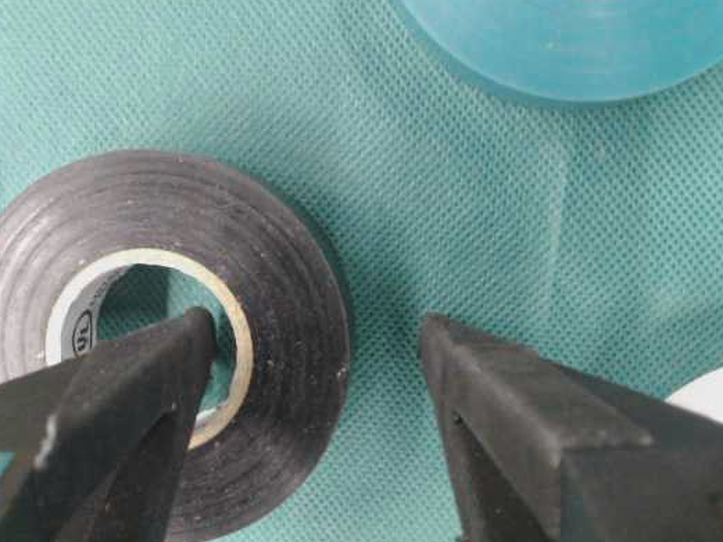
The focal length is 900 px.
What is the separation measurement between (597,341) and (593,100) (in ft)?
0.151

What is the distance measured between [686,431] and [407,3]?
0.082 metres

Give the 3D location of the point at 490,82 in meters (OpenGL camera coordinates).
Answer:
(0.021, 0.031, -0.149)

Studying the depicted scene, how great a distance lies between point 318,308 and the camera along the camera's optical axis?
0.497 feet

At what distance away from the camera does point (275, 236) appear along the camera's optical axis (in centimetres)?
15.1

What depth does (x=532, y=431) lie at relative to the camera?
0.098 metres

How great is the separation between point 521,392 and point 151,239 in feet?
0.239

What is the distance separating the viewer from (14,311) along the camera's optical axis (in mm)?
155

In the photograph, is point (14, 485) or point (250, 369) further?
point (250, 369)

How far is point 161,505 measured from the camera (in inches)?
4.99

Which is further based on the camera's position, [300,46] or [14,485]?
[300,46]

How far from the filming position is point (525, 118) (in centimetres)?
16.5

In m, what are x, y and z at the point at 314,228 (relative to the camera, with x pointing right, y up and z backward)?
(-0.008, 0.008, -0.159)

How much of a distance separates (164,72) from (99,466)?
0.091m

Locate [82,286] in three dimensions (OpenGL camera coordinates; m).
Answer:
(-0.048, -0.003, -0.154)

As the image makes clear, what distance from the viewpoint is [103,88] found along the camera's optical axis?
168mm

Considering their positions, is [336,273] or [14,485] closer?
[14,485]

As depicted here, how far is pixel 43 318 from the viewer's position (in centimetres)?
15.5

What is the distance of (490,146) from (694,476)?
9.2 cm

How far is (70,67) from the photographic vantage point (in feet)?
0.550
